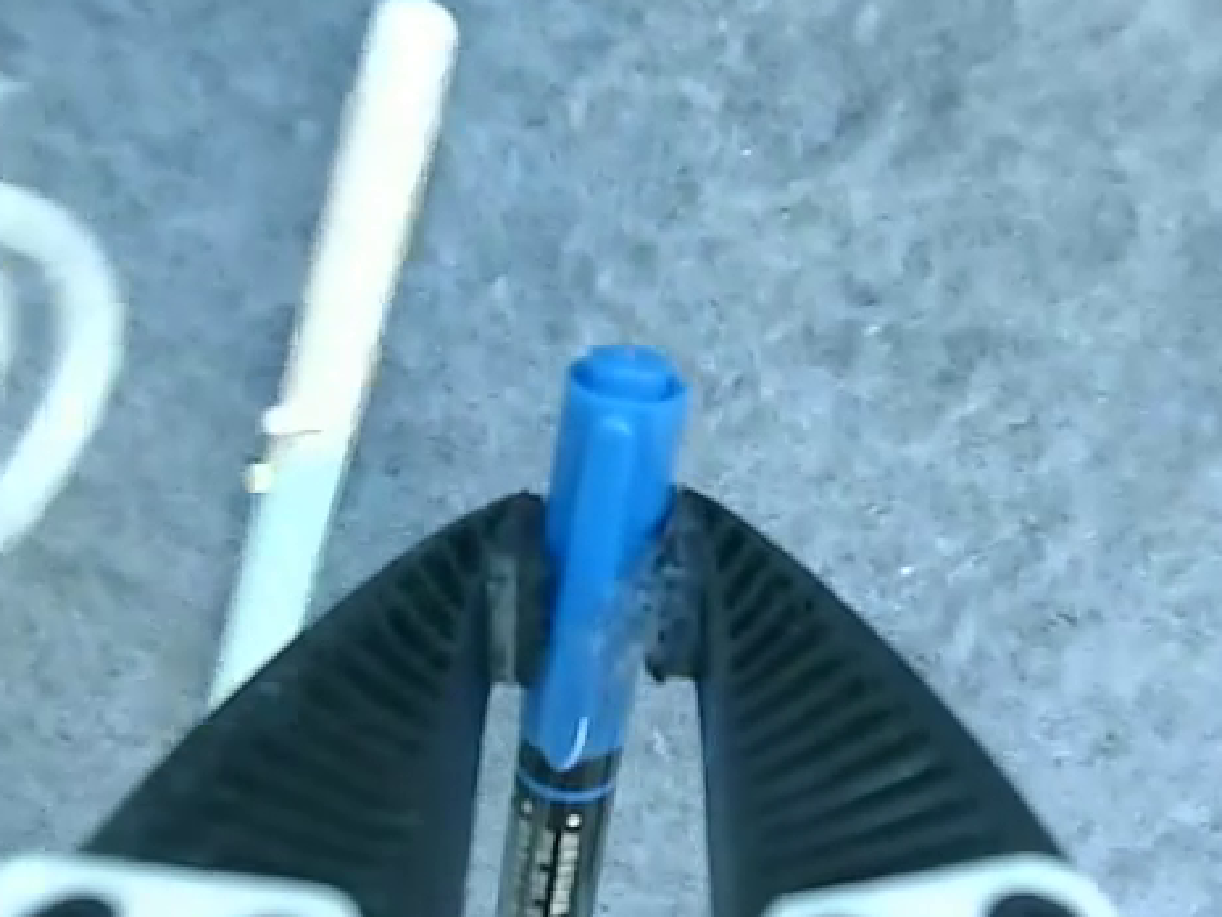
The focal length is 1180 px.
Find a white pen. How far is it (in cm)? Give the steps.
Pixel: (391, 117)
Edges: (290, 343), (374, 365)
Apparent size = √((374 − 290)² + (365 − 343)²) = 87 px
Actual size ≈ 1.3 cm
Depth = focal length × actual size ÷ apparent size = 1180 × 1.3 ÷ 87 = 17.6 cm
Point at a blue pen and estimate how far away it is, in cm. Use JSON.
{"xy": [625, 396], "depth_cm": 11.7}
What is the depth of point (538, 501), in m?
0.128
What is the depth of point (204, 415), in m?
0.201
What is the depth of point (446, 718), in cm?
9.6
